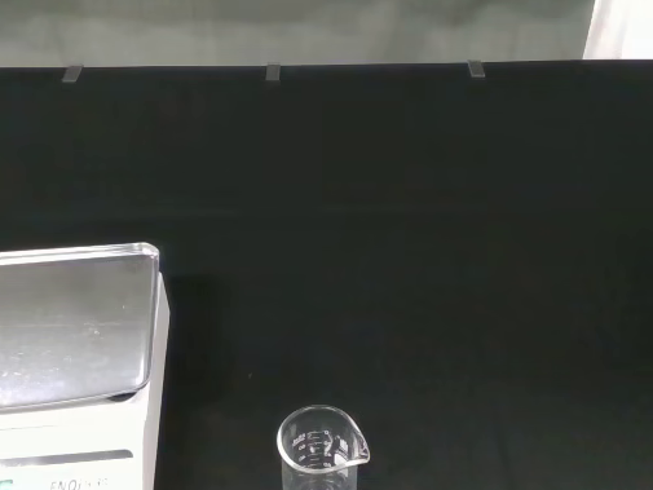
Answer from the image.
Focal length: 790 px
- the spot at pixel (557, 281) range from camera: 72.7cm
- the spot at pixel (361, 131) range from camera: 91.8cm
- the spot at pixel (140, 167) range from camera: 86.2cm
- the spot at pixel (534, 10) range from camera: 101.1cm
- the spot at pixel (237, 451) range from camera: 58.3cm
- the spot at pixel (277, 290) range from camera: 71.6cm
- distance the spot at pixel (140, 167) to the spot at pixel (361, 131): 25.4cm
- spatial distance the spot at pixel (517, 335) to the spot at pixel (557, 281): 8.4cm
